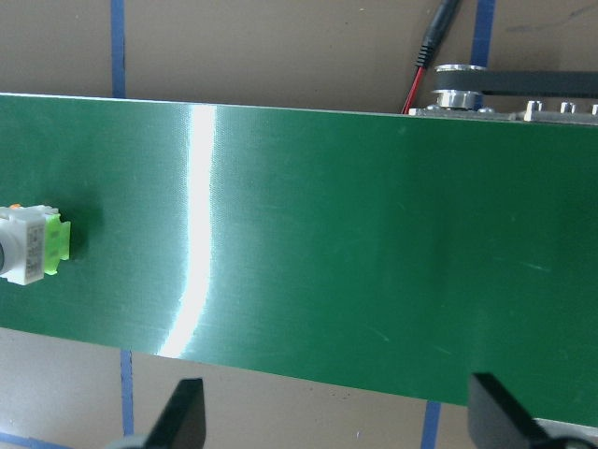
Depth of the surface at (221, 232) from the viewer?
24.1 centimetres, roughly.
which one is more distant the surface at (229, 344) or the surface at (444, 434)
Farther: the surface at (444, 434)
Pick the nearer of the surface at (152, 256) and the surface at (476, 431).
The nearer one is the surface at (476, 431).
What depth would a depth sensor at the camera report for the surface at (18, 51)?
31.6 centimetres from the camera.
Could you estimate how far the surface at (205, 272) is from the camera?
24.8 centimetres or so.
Q: distance between the surface at (205, 272) and the surface at (444, 434)?
My estimate is 21.0 centimetres.
Any idea how far the surface at (476, 431) is from the surface at (152, 256)?
Estimated: 19.0 centimetres.
